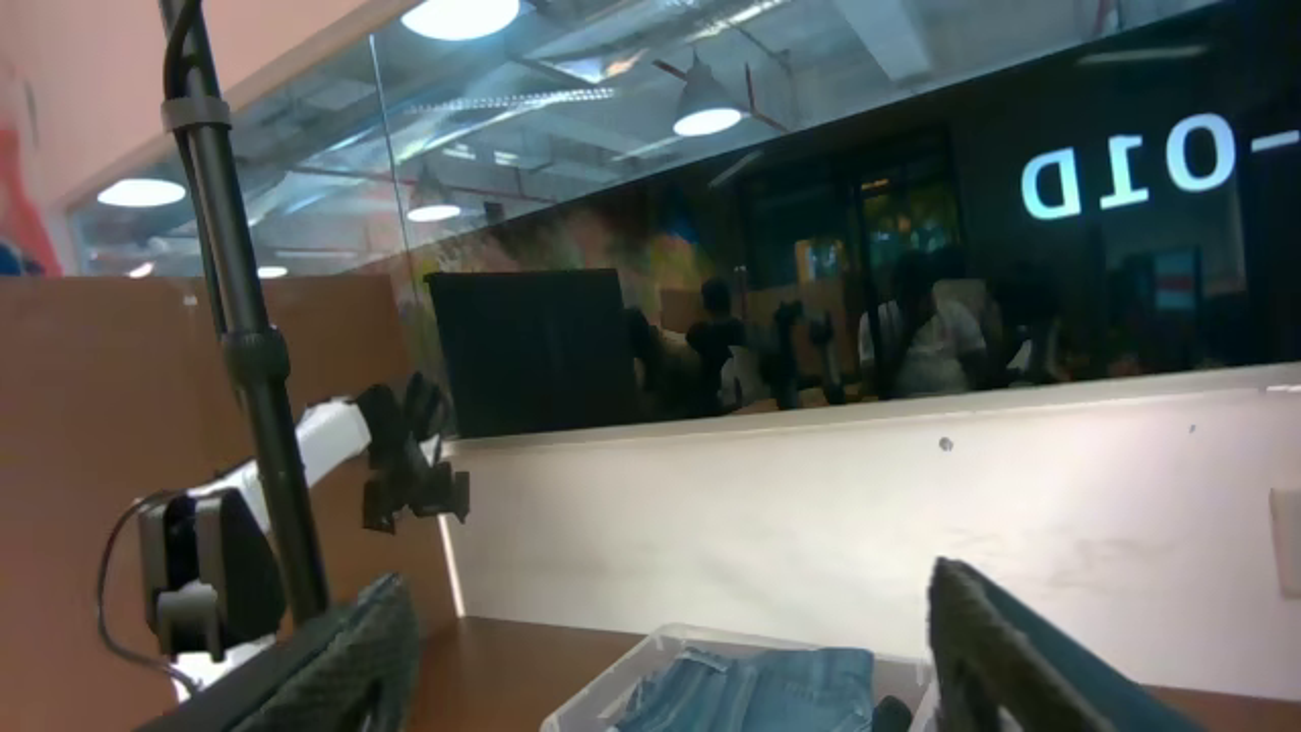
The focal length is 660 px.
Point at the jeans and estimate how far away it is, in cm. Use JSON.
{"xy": [753, 682], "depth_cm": 77.8}
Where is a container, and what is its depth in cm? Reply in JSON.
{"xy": [612, 700], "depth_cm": 82.6}
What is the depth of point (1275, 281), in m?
0.76
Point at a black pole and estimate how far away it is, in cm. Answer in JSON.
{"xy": [246, 324], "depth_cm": 35.2}
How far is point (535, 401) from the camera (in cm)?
138.4
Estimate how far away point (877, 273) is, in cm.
100.0
